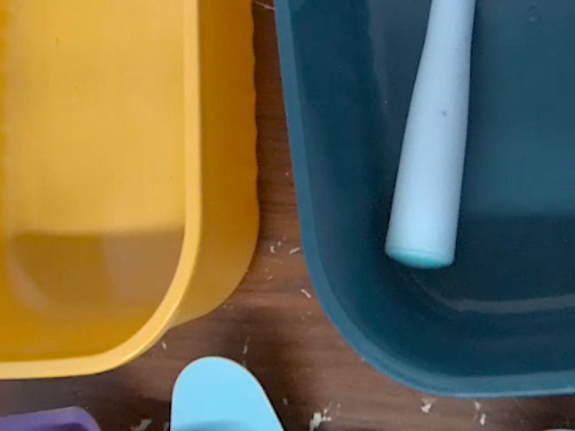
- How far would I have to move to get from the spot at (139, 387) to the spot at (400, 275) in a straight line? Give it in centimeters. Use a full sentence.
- Measured in 3D, the distance from the spot at (139, 387) to the spot at (400, 275) is 13.8 cm.
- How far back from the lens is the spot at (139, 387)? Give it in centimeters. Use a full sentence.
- In camera coordinates, the spot at (139, 387) has a depth of 30.0 cm.
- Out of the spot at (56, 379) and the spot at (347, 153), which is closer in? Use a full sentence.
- Between the spot at (56, 379) and the spot at (347, 153), the lens is nearest to the spot at (347, 153).
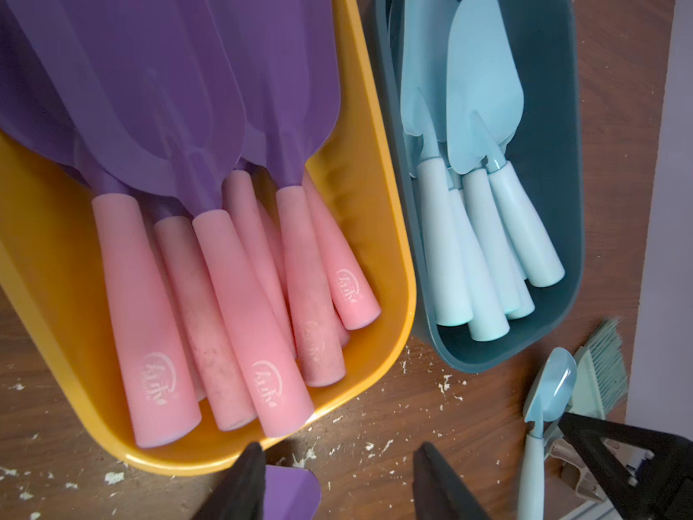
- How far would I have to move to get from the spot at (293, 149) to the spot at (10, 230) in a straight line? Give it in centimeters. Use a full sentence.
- Measured in 3D, the distance from the spot at (293, 149) to the spot at (10, 230) is 12.0 cm.
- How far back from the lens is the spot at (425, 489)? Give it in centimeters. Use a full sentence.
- In camera coordinates, the spot at (425, 489) has a depth of 7.8 cm.
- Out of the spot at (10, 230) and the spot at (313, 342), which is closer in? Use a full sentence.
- Between the spot at (10, 230) and the spot at (313, 342), the lens is nearest to the spot at (10, 230).
